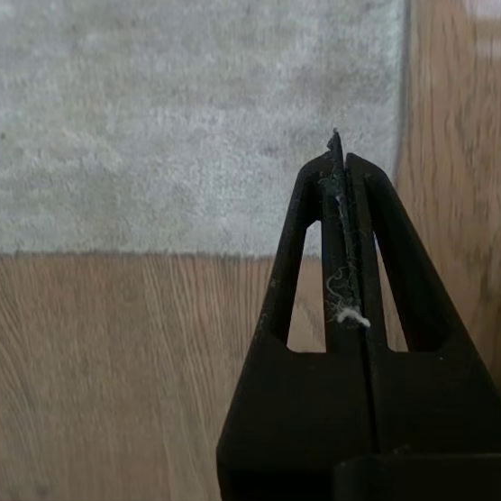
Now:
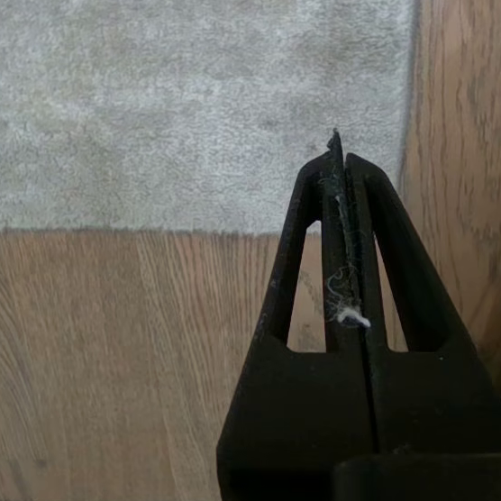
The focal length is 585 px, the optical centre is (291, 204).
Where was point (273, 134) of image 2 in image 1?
[273, 160]
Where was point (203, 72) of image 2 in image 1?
[208, 102]
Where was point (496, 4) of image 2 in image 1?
[478, 40]
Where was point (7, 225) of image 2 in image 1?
[19, 249]
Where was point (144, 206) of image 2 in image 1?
[151, 230]
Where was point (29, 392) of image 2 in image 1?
[32, 416]
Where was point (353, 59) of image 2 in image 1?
[348, 89]
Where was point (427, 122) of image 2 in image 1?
[418, 150]
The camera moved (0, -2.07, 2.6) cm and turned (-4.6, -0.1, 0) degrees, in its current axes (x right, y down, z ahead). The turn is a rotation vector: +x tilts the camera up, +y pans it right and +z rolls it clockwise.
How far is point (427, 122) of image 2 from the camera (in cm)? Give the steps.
In image 1: (418, 150)
Lens distortion: small
Without the rotation = (418, 150) rotated by (4.6, 0.1, 0) degrees = (420, 102)
Shift in y = 102 - 122 = -20 px
Pixels from centre = 102 - 204 = -102 px
Depth = (focal length · move down - pixels from centre · move ahead) / shift = (585 · (-2.07) - (-102) · 2.6) / (-20) = (-1210.95 - (-265.2)) / (-20) = -945.75 / (-20) = 47.3 cm
